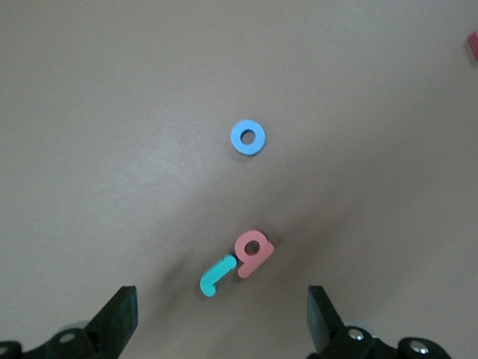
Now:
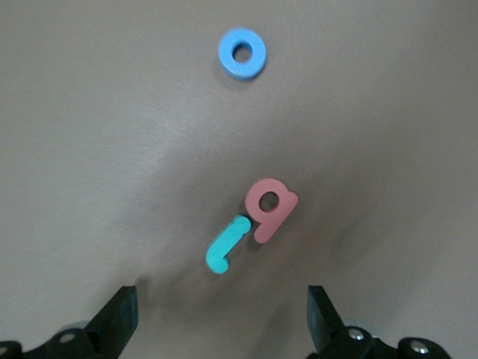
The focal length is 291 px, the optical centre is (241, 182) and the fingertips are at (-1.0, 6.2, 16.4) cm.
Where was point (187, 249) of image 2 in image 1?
[185, 276]
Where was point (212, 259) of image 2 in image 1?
[204, 285]
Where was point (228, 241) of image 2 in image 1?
[218, 273]
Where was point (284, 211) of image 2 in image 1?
[263, 256]
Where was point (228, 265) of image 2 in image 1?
[216, 291]
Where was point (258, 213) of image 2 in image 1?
[243, 255]
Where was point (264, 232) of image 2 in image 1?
[245, 270]
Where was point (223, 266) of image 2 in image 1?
[212, 291]
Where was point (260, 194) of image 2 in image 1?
[246, 241]
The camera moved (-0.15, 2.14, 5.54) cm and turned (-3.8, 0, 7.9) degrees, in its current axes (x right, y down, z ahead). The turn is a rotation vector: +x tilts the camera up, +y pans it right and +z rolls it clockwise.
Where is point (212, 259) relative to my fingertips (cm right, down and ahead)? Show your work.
Match in image 1: (204, 285)
Lens distortion: small
With the camera's turn undone = (204, 285) rotated by (3.8, 0, -7.9) degrees = (218, 268)
Parallax in y = 268 - 259 = 9 px, too small to triangulate
Estimated depth ≈ 15.3 cm
Right of the camera = (x - centre x) × depth / focal length = (212 - 241) × 15.3 / 291 = -1.5 cm
Down from the camera = (y - centre y) × depth / focal length = (259 - 182) × 15.3 / 291 = 4.0 cm
From the fingertips = (right, down, depth) - fingertips = (-1.5, 4.0, 15.3) - (-1.0, 6.2, 16.4) = (-0.5, -2.2, -1.1) cm
Between the fingers? no
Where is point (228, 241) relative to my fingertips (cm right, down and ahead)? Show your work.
Match in image 1: (218, 273)
Lens distortion: small
With the camera's turn undone = (218, 273) rotated by (3.8, 0, -7.9) degrees = (230, 255)
Parallax in y = 255 - 241 = 14 px
Pixels from centre = 255 - 182 = 73 px
Depth = (focal length × move down - pixels from centre × move ahead) / parallax = (291 × 2.14 - 73 × 5.54) / 14 = (622.74 - 404.42) / 14 = 218.32 / 14 = 15.6 cm
Right of the camera = (x - centre x) × depth / focal length = (228 - 241) × 15.6 / 291 = -0.7 cm
Down from the camera = (y - centre y) × depth / focal length = (241 - 182) × 15.6 / 291 = 3.2 cm
From the fingertips = (right, down, depth) - fingertips = (-0.7, 3.2, 15.6) - (-1.0, 6.2, 16.4) = (0.3, -3.0, -0.8) cm
Between the fingers? no
